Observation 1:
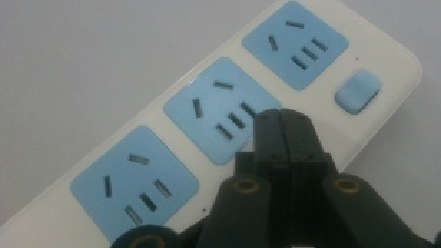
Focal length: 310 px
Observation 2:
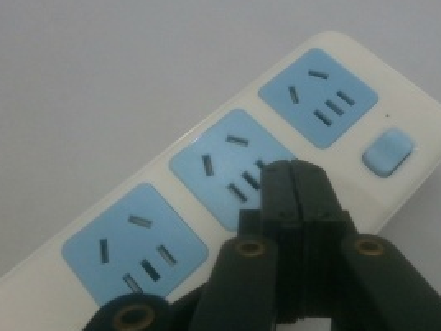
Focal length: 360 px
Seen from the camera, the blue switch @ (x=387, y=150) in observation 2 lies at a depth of five inches.
